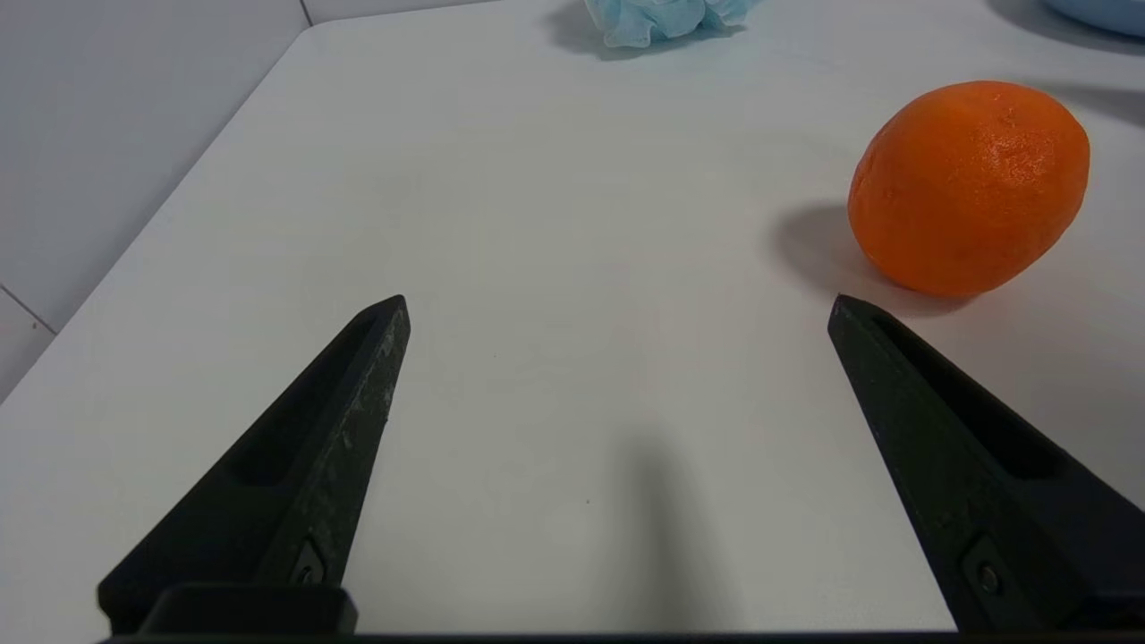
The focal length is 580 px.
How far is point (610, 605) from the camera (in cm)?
16.3
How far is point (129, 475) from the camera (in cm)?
21.0
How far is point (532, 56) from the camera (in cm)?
43.9
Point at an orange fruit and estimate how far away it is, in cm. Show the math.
Location: (968, 186)
Edges: (896, 114), (1039, 257)
Apparent size = sqrt((1039 - 896)**2 + (257 - 114)**2) = 202 px
Physical size ~ 6.9 cm
Depth = focal length * physical size / apparent size = 580 * 6.9 / 202 = 19.8 cm
